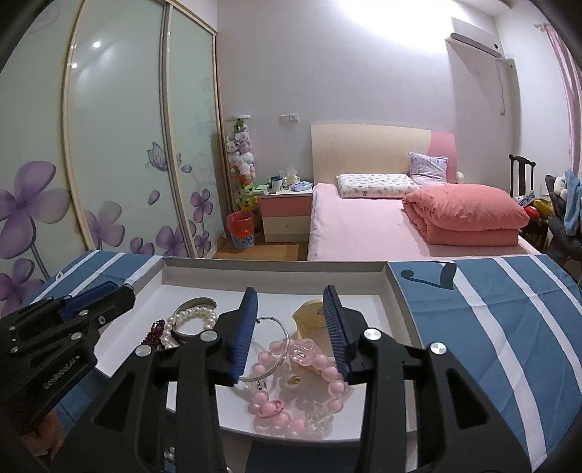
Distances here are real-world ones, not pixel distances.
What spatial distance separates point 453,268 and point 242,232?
1.773m

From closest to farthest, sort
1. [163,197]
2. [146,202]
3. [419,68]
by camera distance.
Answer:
1. [146,202]
2. [163,197]
3. [419,68]

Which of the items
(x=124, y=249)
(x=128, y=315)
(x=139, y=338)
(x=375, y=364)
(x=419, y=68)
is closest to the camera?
(x=375, y=364)

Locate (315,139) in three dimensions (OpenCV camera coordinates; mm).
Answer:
(229, -889, 1919)

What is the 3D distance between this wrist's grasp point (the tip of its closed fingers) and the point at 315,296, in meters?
0.145

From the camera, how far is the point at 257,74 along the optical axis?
5.744ft

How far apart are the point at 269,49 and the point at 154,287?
2.324 metres

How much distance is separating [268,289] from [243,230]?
1.681m

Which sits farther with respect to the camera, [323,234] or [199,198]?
[199,198]

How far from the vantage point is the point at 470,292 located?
22.6 cm

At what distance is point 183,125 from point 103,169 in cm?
80.6

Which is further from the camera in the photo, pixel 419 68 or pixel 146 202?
pixel 419 68

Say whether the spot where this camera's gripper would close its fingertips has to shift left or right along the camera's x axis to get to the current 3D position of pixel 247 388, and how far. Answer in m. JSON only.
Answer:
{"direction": "left", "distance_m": 0.038}

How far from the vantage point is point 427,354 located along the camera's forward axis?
2.44 inches

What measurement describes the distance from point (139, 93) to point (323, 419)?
1572mm

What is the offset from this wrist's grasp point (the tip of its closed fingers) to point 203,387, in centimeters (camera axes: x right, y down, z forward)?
(-2.7, 0.9, -7.7)

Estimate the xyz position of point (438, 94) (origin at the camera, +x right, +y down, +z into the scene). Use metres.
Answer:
(1.483, -1.428, 1.546)

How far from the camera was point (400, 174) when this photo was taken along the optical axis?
188.5 centimetres

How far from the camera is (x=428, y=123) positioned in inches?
66.96

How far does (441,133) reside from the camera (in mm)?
1671

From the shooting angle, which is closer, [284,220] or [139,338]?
[139,338]

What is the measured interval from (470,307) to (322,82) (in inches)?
84.62

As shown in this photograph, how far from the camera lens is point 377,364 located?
60 millimetres

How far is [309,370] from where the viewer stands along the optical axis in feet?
0.542

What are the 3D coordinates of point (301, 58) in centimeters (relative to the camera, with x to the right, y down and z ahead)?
(10.6, -168.0, 163.7)

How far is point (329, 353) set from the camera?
187 mm

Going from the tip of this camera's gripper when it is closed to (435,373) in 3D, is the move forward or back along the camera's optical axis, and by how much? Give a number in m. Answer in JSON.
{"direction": "back", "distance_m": 0.079}
